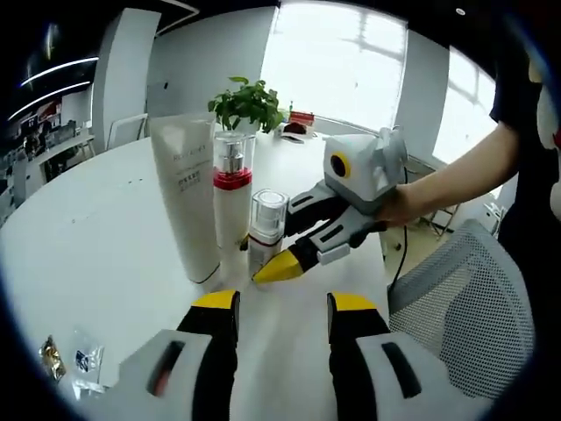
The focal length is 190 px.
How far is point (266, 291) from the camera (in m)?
0.213
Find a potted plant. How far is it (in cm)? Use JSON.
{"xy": [250, 107], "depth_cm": 75.6}
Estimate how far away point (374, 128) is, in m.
1.991
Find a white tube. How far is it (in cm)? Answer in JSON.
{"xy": [181, 138], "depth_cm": 10.4}
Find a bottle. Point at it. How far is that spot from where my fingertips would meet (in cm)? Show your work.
Where the fingertips would meet: at (281, 281), depth ≈ 12.4 cm
Bottle: at (269, 203), depth ≈ 15.4 cm
Ahead = object depth − fingertip depth = 15.4 − 12.4 = 3.0 cm
Right of the fingertips ≈ -1.0 cm
Down from the fingertips ≈ -5.5 cm
Distance = √(ahead² + right² + down²) = √(3.0² + (-1.0)² + (-5.5)²) = 6.3 cm
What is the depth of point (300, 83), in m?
1.952
